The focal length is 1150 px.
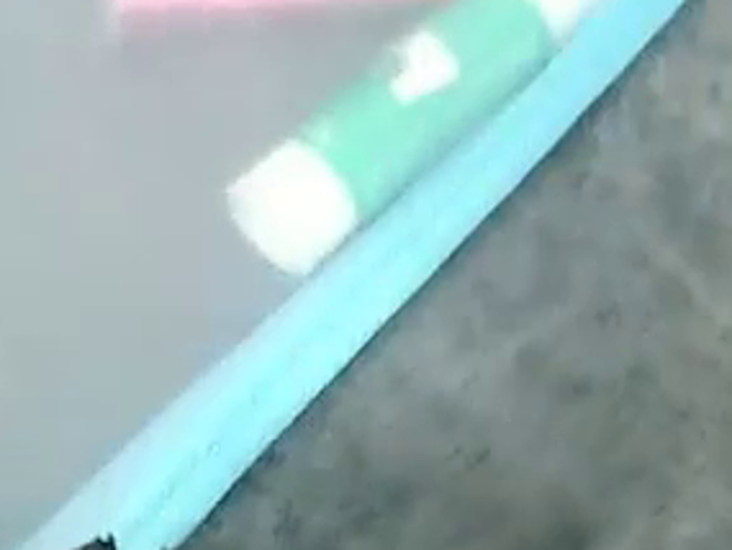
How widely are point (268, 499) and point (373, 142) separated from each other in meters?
0.07

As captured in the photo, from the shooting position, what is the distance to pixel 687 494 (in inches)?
8.59

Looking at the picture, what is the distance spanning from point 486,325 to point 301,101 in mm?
52

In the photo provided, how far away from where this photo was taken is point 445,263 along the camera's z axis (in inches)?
8.40

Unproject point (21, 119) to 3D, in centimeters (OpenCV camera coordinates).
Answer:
(-5.8, -2.7, 19.5)

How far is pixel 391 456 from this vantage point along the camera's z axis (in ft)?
0.67

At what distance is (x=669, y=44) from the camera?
236 mm

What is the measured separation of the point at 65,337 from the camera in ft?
0.62

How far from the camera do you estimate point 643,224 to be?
0.23 meters

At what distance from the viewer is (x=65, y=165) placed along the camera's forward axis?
19.6cm

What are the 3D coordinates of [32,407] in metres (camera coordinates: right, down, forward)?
(-0.055, 0.022, 0.186)

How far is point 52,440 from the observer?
0.19m

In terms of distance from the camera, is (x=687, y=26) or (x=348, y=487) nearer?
(x=348, y=487)

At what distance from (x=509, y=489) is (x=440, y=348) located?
28mm

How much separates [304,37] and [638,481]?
10.1 centimetres

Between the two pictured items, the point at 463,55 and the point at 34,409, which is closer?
the point at 34,409

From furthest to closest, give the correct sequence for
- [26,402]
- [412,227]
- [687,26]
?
[687,26], [412,227], [26,402]

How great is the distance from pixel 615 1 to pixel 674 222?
4.3 centimetres

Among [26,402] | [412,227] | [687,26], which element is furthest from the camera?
[687,26]

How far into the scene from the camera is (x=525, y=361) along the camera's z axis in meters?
0.21

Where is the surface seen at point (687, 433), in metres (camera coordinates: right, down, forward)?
(0.059, 0.029, 0.221)

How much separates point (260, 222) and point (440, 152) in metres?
0.04
